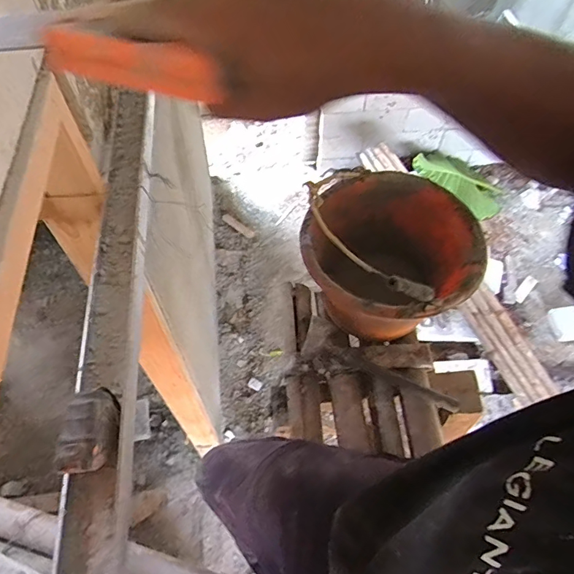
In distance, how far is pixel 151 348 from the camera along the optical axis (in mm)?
1256

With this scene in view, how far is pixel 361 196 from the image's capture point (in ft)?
2.61

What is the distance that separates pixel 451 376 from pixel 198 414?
1140 mm

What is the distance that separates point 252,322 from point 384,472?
216.5cm

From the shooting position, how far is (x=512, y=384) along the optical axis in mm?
2358

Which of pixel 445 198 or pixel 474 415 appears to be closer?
pixel 445 198

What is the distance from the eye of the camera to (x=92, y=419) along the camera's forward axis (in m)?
0.54

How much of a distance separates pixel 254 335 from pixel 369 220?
196.0cm

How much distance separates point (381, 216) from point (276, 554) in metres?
0.56

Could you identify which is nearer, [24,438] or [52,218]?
[52,218]

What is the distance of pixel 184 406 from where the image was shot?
64.22 inches

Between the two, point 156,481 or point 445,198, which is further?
point 156,481

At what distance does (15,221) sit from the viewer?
48.2 cm

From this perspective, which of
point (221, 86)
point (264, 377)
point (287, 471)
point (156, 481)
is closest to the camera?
point (221, 86)

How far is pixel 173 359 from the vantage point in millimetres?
1338

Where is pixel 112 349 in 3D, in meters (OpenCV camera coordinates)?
(-0.257, 0.093, 0.660)

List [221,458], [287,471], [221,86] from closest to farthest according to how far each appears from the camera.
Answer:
[221,86], [287,471], [221,458]

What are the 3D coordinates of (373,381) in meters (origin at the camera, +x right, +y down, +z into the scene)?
(0.148, 0.161, 0.764)

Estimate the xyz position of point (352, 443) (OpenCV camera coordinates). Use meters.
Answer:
(0.108, 0.259, 0.741)

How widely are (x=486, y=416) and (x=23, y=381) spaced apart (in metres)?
2.53

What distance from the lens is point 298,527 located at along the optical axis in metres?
0.59

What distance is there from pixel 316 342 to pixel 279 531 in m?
0.30

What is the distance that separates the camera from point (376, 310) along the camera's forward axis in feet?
2.07
